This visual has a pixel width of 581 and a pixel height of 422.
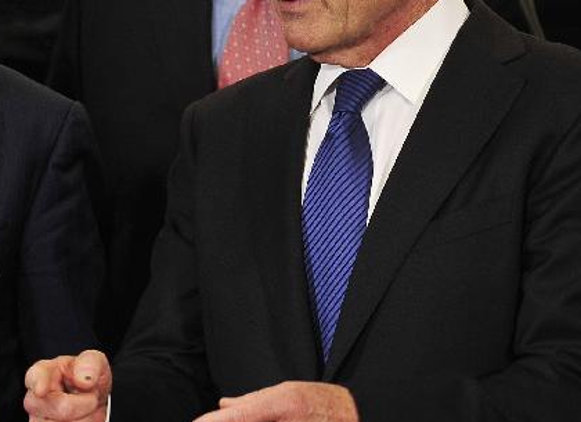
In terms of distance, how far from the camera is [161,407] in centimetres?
521

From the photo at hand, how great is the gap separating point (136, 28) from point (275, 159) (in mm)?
1633

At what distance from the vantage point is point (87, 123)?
586 cm

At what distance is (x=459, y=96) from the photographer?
5.10m

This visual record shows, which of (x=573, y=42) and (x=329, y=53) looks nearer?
(x=329, y=53)

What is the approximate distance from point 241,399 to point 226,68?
2366mm

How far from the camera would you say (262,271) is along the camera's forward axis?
5181 mm

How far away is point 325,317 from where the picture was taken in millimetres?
5094

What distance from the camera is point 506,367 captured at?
4901 millimetres

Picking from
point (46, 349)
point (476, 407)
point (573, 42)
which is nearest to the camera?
point (476, 407)

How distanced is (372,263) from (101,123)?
2031mm

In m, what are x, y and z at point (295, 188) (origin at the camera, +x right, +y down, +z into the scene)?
(0.01, -0.03, 5.22)

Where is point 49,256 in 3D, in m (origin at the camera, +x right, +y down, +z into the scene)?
(-0.35, 0.07, 5.65)

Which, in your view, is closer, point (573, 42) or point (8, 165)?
point (8, 165)

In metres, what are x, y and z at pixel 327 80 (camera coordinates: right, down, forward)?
(0.05, -0.18, 5.44)

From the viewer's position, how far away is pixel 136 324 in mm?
5513

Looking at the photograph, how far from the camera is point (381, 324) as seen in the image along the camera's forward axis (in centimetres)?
493

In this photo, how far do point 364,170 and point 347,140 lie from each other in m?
0.09

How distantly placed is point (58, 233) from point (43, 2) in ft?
7.24

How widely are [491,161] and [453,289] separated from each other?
0.20 metres

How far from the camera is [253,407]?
4440mm

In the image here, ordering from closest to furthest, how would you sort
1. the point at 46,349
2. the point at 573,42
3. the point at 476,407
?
the point at 476,407 → the point at 46,349 → the point at 573,42
